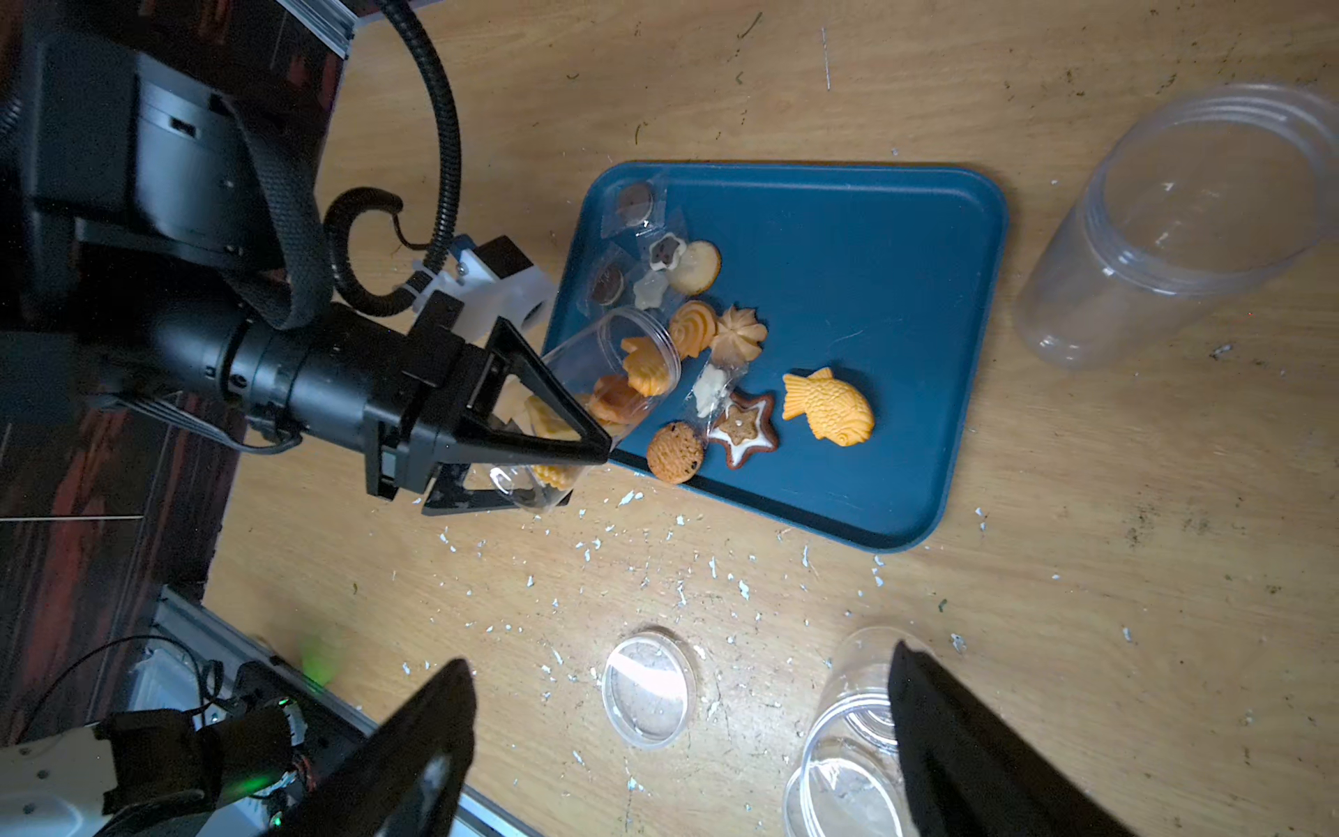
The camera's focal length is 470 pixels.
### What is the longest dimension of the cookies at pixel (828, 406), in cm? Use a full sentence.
The true length of the cookies at pixel (828, 406), not its pixel size, is 6.1 cm.

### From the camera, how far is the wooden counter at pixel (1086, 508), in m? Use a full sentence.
The distance from the camera to the wooden counter at pixel (1086, 508) is 0.243 m.

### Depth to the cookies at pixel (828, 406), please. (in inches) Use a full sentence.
Relative to the camera, the cookies at pixel (828, 406) sits at a depth of 11.2 in.

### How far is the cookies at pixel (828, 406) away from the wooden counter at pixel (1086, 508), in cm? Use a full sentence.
Measured point to point, the cookies at pixel (828, 406) and the wooden counter at pixel (1086, 508) are 13.7 cm apart.

